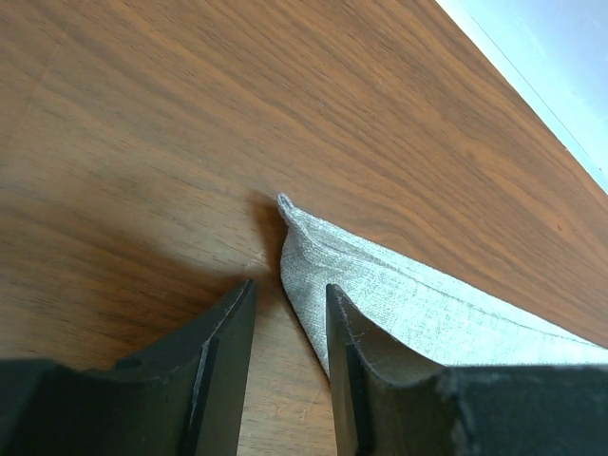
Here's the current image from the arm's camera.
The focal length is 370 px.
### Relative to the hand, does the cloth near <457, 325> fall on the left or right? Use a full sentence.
Relative to the gripper, the cloth near <457, 325> is on the right.

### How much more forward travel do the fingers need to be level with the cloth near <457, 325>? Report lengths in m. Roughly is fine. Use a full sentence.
The gripper's remaining advance to be level with the cloth near <457, 325> is 0.02 meters.

